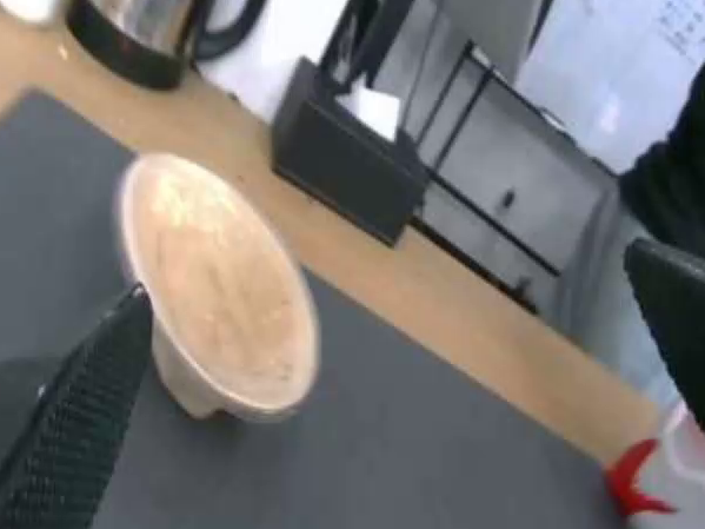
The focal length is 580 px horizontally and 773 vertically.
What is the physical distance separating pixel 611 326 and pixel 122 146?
105.9 centimetres

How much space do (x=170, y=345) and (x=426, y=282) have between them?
0.519 metres

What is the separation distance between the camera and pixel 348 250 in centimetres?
72.6

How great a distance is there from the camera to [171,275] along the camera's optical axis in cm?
43.7

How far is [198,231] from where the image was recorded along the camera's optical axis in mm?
467

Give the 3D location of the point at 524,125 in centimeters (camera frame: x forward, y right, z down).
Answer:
(287.9, 86.6, -52.6)

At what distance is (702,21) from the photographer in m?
2.632

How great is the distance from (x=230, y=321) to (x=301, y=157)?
1.066 feet

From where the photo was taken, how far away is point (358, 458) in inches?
19.13

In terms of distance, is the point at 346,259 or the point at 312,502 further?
the point at 346,259

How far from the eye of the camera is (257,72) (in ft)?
2.659

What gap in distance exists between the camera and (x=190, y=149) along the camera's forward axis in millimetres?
643

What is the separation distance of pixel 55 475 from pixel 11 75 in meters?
0.540

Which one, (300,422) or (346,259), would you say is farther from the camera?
(346,259)

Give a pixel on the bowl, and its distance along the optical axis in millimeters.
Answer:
(219, 285), 459 millimeters

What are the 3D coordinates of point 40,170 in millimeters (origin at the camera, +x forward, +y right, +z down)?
(463, -259, -59)

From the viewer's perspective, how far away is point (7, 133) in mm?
466

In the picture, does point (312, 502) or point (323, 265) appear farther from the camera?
point (323, 265)
